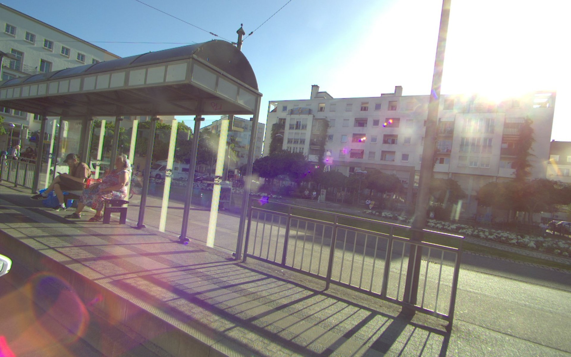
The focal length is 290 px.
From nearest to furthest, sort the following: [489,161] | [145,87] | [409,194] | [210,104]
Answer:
[145,87], [210,104], [489,161], [409,194]

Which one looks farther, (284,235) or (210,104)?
(284,235)

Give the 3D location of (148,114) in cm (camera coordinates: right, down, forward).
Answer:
(-274, -137, 582)

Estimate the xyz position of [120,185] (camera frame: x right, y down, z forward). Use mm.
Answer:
(-3359, -19, 5919)

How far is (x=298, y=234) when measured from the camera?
9564 millimetres

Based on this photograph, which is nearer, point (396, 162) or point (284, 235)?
point (284, 235)

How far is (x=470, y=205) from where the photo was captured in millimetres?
46018

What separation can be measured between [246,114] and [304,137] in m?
54.9

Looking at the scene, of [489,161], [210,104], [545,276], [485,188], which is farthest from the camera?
[489,161]

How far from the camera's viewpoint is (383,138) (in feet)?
169

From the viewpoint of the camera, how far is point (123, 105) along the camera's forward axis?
17.5 ft

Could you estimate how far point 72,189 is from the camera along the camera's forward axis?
642 centimetres

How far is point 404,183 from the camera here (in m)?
49.8

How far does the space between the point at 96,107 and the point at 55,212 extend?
2606 millimetres

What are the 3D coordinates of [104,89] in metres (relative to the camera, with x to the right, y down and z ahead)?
(-2.70, -1.39, 4.35)

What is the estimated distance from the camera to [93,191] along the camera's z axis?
5816mm

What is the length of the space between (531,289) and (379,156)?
4719 centimetres

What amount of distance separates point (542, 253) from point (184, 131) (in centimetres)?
4638

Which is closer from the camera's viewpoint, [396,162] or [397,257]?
[397,257]

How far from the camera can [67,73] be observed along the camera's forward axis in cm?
530

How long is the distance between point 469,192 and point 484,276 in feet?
145

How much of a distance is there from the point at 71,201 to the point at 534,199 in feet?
108

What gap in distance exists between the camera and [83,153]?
7202 millimetres
